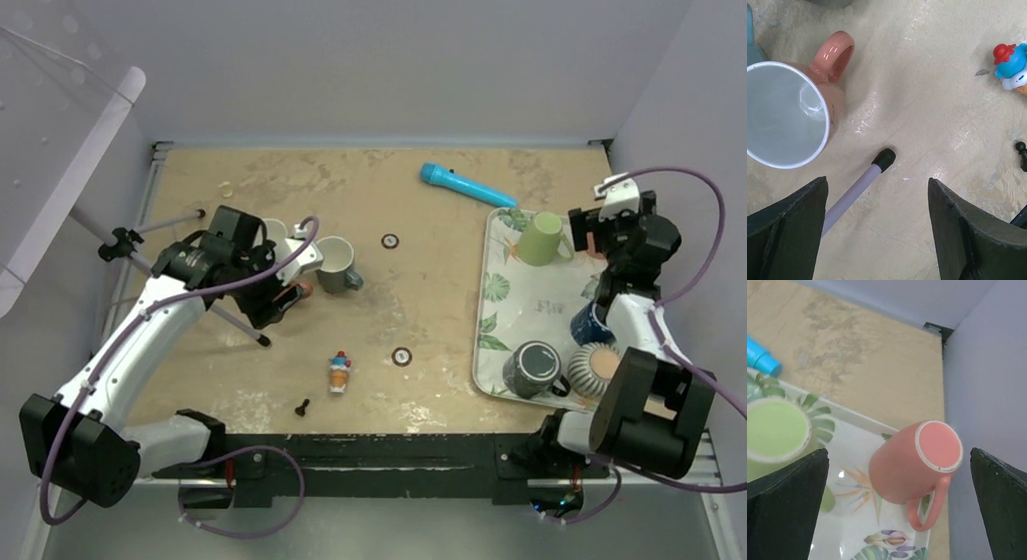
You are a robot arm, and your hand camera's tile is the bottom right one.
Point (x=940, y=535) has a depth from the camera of 321 mm.
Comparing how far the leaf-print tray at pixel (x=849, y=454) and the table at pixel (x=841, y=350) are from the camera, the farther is the table.
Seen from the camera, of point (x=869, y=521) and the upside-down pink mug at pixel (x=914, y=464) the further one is point (x=869, y=521).
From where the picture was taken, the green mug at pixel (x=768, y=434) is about 196 mm away.
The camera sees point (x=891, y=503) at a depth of 312 mm.
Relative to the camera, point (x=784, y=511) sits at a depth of 94 mm.
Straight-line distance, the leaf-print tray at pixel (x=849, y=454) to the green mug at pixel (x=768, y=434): 136 mm.
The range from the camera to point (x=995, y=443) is 327 mm.
